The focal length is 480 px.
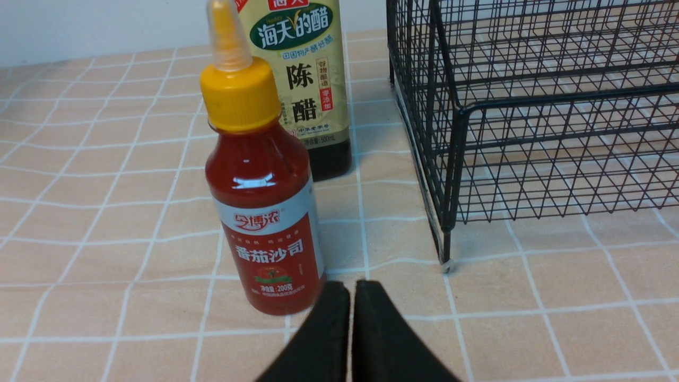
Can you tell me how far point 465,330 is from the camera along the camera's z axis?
0.262m

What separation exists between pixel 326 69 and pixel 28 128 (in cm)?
31.9

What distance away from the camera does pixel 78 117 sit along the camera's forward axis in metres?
0.462

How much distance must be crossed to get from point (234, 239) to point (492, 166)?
7.89 inches

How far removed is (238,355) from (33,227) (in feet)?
0.644

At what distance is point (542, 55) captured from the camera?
48.0 centimetres

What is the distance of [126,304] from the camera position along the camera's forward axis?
0.949 feet

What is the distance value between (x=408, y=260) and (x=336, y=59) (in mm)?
135

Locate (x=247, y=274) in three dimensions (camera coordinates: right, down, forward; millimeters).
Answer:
(-50, 41, 257)

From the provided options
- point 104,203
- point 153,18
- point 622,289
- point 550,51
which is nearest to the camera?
point 622,289

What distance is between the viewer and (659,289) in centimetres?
27.0

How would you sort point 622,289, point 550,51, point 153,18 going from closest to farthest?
point 622,289 < point 550,51 < point 153,18

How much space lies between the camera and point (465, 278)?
0.942 feet

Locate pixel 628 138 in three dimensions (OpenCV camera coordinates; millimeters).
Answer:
(225, -46, 376)

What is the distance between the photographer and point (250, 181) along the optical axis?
0.215 m

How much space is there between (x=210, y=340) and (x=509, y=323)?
0.543ft

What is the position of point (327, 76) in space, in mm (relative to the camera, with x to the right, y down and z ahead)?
(-9, -78, 309)

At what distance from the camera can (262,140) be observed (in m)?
0.213

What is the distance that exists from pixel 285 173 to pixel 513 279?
155 millimetres

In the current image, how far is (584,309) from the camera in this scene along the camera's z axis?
266 millimetres

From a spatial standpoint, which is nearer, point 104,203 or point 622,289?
point 622,289

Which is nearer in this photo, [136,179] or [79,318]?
[79,318]

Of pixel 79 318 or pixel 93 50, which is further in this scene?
pixel 93 50
